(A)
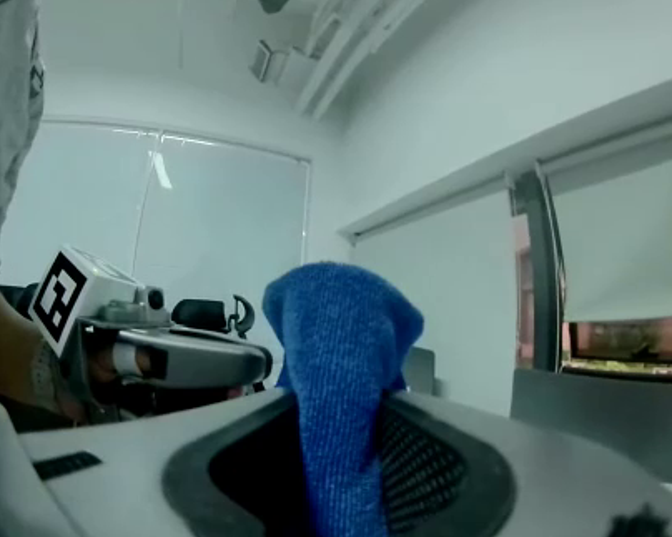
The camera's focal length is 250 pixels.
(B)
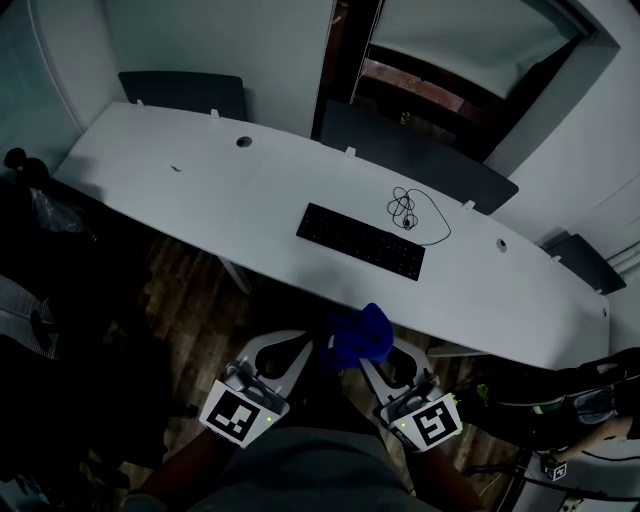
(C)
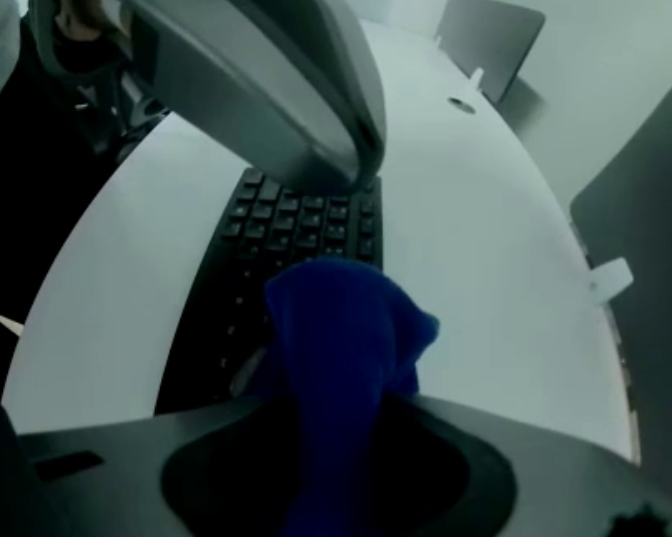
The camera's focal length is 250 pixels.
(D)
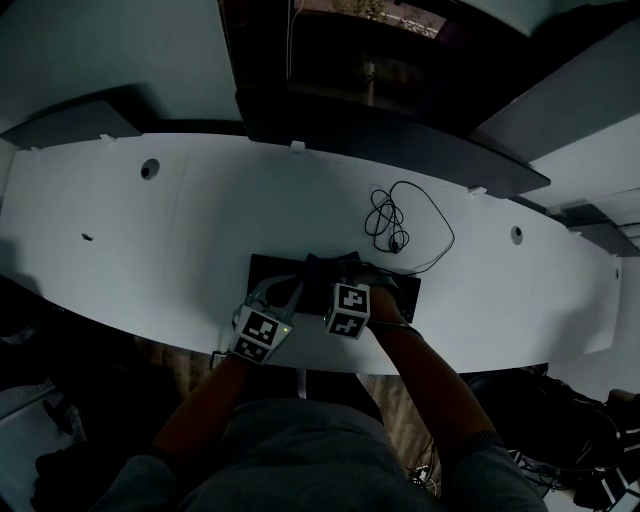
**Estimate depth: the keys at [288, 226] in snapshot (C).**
Looks like 0.19 meters.

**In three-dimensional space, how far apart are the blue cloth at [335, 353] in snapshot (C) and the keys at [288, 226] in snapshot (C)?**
It comes to 0.12 meters.

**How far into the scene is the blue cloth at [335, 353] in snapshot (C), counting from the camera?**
The camera is 0.09 meters from the blue cloth at [335, 353] in snapshot (C).

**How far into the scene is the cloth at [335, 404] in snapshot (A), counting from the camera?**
It's roughly 0.09 meters from the lens.

